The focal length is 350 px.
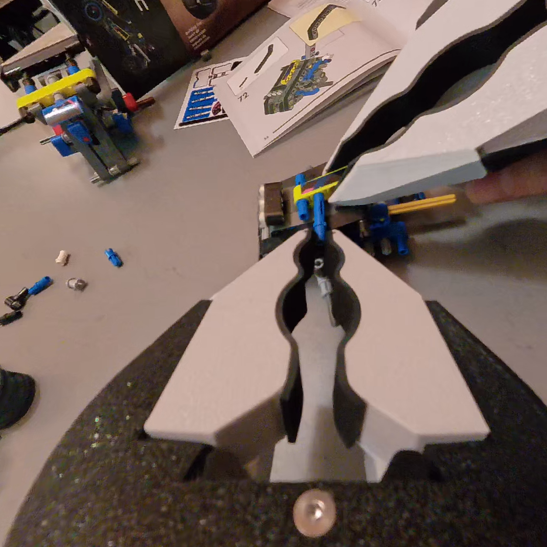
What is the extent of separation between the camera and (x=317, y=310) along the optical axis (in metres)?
0.178

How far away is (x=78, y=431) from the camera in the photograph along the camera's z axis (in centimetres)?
7.0

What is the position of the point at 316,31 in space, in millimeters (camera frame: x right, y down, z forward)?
(36, -186, 266)

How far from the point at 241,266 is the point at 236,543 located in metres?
0.167

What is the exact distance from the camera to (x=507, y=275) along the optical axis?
0.149 m

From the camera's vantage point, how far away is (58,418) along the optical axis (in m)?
0.207

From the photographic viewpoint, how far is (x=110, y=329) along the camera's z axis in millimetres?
224

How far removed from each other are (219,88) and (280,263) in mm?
250

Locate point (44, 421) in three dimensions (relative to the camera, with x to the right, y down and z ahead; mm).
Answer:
(-120, 80, 209)

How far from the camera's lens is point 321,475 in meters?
0.143

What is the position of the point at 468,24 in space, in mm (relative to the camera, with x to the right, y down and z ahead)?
(66, -83, 108)

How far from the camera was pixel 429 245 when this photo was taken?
0.170 metres

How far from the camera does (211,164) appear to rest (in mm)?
264

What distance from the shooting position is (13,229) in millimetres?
311
